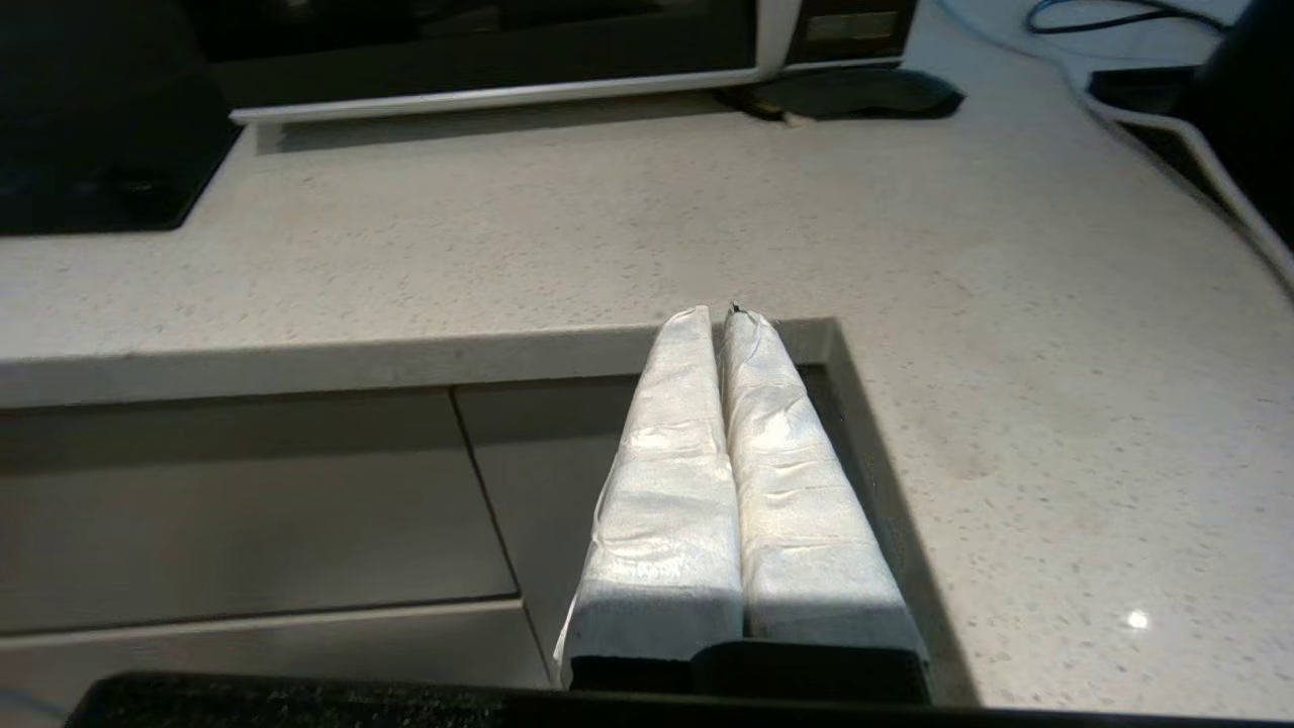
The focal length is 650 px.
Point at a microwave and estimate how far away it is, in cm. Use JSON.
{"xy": [311, 59], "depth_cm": 40.7}
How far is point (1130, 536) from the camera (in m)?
0.265
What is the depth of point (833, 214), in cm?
38.6
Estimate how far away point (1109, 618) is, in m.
0.247
